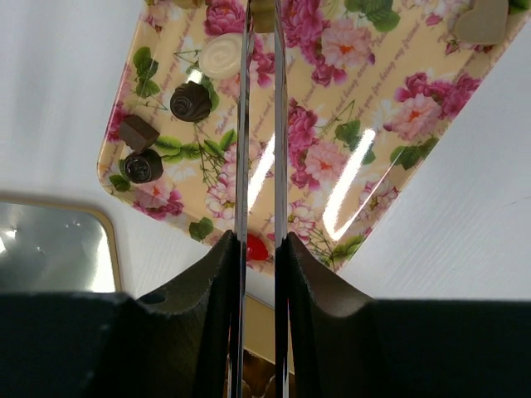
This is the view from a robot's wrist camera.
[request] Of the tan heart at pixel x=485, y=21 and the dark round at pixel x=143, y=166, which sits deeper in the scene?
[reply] the dark round
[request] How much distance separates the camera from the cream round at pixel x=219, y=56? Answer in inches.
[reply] approx. 8.5 in
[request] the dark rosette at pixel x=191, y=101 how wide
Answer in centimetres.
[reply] approx. 2.8 cm
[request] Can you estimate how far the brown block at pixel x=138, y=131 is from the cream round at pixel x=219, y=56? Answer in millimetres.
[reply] approx. 79 mm
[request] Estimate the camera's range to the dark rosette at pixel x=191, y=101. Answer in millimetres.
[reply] approx. 225 mm
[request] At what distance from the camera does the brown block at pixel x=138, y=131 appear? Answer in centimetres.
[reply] approx. 23.7 cm
